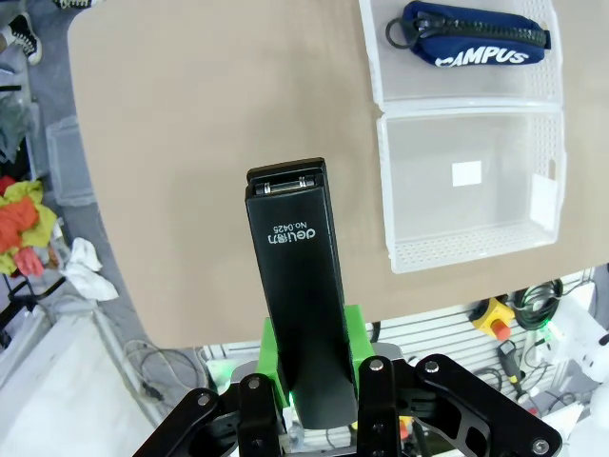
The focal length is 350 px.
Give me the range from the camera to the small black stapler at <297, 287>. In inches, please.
About 4.6 in from the camera.
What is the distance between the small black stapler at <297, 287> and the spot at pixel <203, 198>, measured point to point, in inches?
It's about 15.8 in.
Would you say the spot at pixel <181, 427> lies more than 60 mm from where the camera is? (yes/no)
yes
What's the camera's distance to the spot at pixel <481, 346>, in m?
0.776 m, roughly.
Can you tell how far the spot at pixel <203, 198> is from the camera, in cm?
Depth: 48.6 cm.
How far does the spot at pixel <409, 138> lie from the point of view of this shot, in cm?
It's 46.3 cm away.
